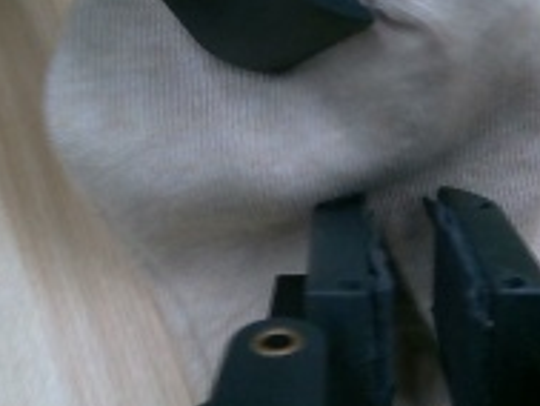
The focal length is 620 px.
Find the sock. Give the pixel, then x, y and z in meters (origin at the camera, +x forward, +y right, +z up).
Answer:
(215, 141), at (0.095, -0.008, 0.009)

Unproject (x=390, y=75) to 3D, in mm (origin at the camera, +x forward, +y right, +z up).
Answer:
(84, 17, 18)

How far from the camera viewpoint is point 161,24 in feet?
0.31

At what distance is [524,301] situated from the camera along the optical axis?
64 mm

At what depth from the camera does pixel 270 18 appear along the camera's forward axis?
2.80 inches

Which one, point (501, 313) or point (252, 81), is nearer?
point (501, 313)

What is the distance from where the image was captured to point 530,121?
0.277 ft

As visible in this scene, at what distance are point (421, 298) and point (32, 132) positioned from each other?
0.09 meters

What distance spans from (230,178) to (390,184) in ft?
0.08

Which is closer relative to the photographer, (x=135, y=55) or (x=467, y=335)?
(x=467, y=335)

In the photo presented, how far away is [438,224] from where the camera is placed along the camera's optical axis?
83 mm

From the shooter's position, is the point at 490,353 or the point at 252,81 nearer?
the point at 490,353

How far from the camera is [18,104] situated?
0.14 metres

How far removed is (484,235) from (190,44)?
0.166 ft

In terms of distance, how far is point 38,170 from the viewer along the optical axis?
0.438 feet

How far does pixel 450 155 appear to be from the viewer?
8.6 cm

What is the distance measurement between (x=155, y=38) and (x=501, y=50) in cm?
5.1

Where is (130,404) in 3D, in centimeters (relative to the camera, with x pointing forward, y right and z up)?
(10.9, -2.3, -3.4)
